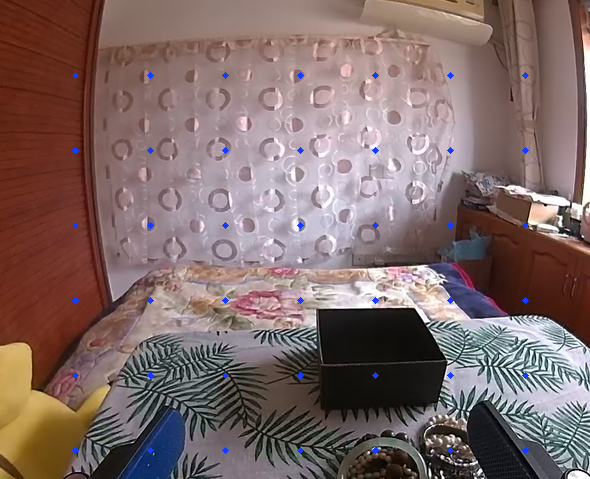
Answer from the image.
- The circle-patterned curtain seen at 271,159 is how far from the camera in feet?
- 7.1 ft
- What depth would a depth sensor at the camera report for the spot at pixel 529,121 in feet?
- 6.0 ft
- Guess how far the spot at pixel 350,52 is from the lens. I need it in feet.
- 6.7 ft
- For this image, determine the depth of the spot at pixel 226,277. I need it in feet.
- 5.0 ft
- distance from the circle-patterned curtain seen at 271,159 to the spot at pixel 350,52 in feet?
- 2.9 ft
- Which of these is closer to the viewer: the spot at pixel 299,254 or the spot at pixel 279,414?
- the spot at pixel 279,414
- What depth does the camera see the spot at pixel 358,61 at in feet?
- 6.7 ft
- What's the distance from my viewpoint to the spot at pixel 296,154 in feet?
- 7.1 ft
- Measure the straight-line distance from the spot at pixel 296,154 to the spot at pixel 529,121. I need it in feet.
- 5.0 ft
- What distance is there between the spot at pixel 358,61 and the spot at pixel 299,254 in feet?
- 4.4 ft
